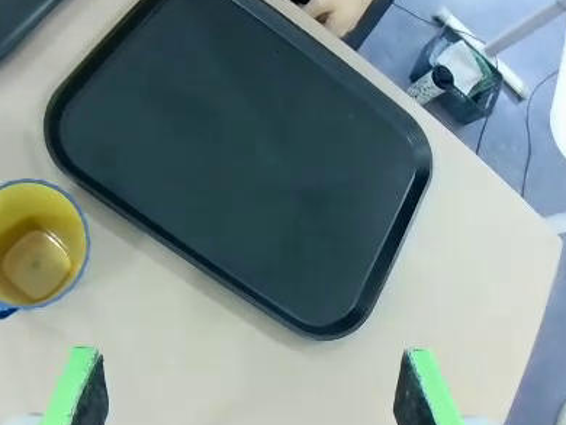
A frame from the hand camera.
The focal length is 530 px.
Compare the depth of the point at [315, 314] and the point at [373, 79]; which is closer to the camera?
the point at [315, 314]
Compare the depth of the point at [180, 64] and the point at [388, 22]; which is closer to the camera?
the point at [180, 64]
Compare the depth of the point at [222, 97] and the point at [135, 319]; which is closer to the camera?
the point at [135, 319]
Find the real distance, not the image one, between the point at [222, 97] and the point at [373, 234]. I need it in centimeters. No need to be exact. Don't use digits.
twenty centimetres
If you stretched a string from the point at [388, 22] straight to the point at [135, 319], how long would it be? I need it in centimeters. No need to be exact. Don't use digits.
one hundred sixty-four centimetres
